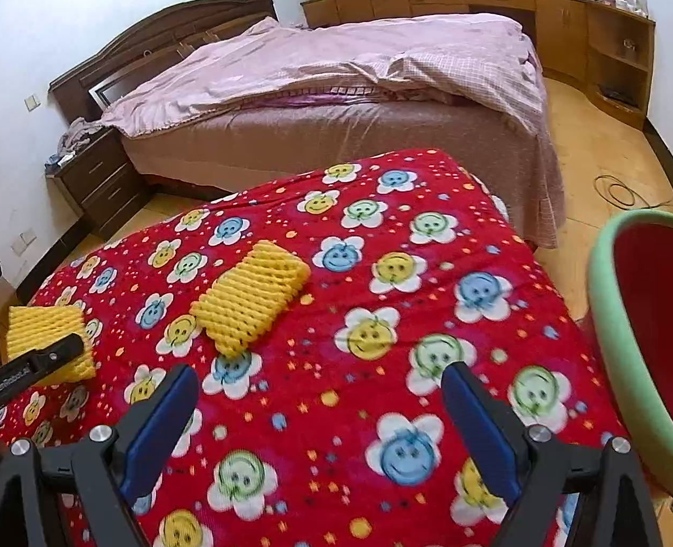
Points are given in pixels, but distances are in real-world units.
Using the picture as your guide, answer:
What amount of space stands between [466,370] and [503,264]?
12.3 centimetres

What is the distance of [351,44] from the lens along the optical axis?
3.701 feet

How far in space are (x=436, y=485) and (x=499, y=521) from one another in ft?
0.125

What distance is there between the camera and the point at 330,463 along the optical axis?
142mm

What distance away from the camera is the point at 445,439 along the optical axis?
13.9 cm

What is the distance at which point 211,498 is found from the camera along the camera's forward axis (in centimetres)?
13.5

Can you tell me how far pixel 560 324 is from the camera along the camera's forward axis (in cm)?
15.9

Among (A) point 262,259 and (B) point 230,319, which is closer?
(B) point 230,319

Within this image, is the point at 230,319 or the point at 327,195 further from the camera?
the point at 327,195

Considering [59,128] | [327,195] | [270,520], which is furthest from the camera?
[59,128]

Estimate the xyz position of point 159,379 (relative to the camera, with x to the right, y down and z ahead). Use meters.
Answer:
(-0.122, 0.074, 0.195)

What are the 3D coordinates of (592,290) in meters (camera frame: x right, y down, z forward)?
(0.157, 0.010, 0.155)

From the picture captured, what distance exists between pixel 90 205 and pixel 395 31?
5.869 ft

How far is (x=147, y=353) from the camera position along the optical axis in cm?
21.2

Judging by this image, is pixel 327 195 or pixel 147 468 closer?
pixel 147 468

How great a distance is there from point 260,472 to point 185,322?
0.426 ft

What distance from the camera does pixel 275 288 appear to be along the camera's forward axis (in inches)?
8.38

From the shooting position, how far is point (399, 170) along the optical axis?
301 millimetres

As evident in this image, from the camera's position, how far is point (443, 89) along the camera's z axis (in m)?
0.609

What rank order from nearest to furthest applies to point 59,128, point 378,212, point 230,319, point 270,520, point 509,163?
point 270,520 → point 230,319 → point 378,212 → point 509,163 → point 59,128

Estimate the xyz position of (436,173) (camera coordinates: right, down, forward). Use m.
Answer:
(0.094, -0.094, 0.288)

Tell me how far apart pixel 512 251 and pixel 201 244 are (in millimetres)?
262

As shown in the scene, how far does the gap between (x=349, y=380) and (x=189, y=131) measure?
3.983ft
